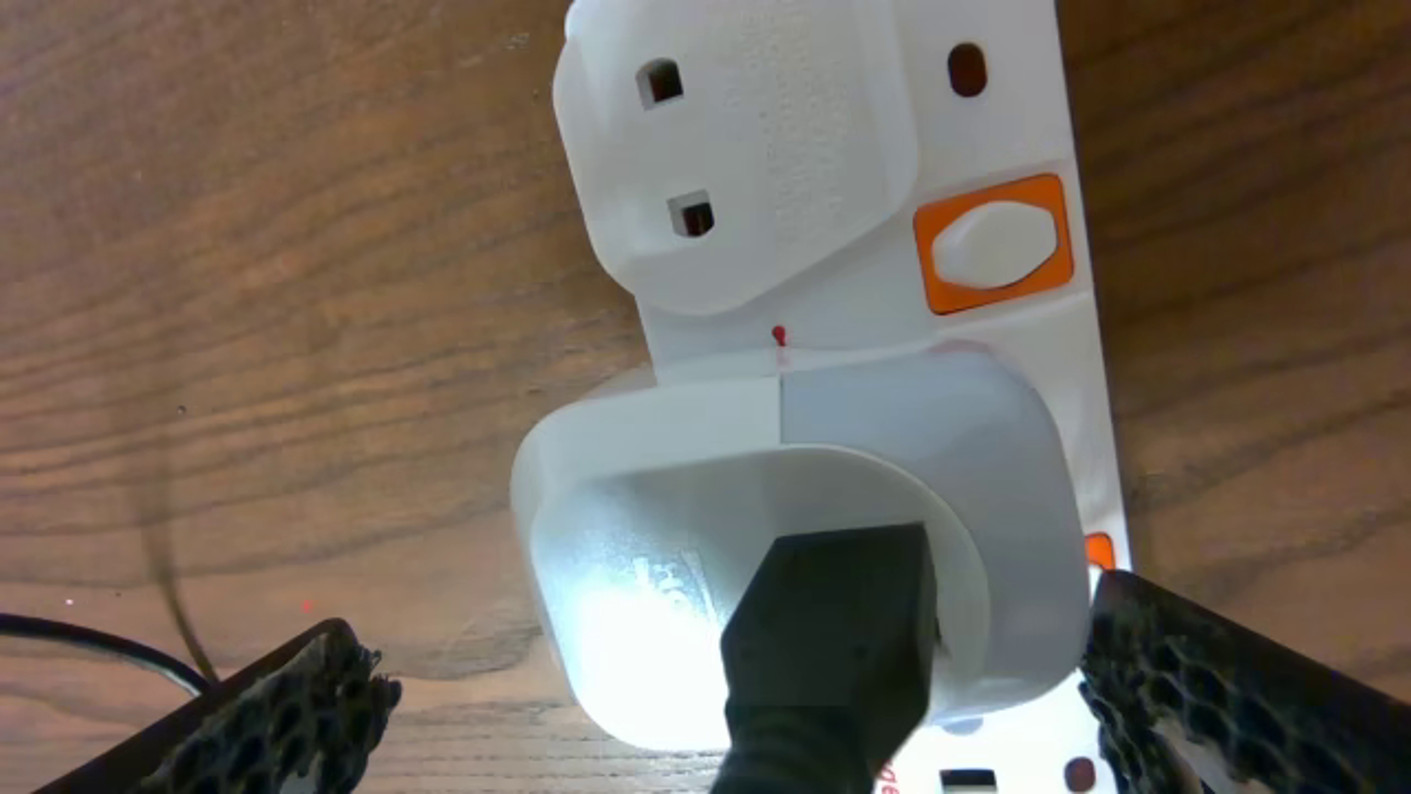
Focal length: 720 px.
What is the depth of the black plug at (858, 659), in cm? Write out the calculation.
True span ≈ 1.7 cm
Endpoints: (724, 659), (931, 659)
Span in the image = 931 - 724 = 207 px
Depth = focal length · true span / span in the image = 720 · 1.7 / 207 = 5.9 cm
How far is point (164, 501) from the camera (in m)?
0.18
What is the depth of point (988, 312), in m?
0.10
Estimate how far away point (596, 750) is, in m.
0.17
